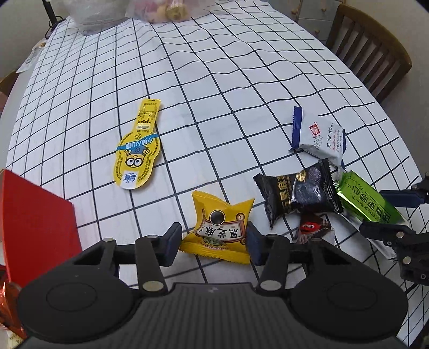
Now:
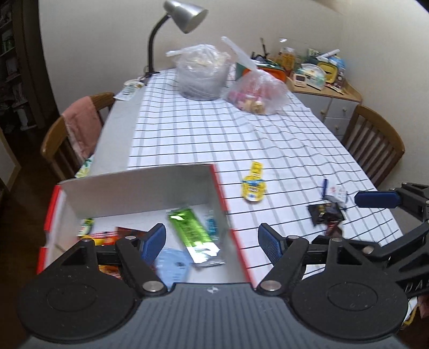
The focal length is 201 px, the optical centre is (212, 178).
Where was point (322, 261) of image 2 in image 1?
on the gripper
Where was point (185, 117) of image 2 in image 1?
[73, 63]
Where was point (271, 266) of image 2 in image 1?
hidden
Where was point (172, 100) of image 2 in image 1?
[69, 46]
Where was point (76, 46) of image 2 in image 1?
out of view
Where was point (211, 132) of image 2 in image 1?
[97, 70]
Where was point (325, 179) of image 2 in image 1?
[297, 107]
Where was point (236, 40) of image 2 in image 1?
out of view
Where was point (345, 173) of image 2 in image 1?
[336, 92]
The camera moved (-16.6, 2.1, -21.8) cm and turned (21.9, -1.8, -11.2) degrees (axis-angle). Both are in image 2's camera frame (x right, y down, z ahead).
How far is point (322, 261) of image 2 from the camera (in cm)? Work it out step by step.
In image 1: it moves with the camera, so can't triangulate
Depth by eye ≈ 8.0 cm
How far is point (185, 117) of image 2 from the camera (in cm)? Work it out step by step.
In image 1: (73, 63)
Lens distortion: too large to triangulate
Depth by eye ≈ 61.4 cm
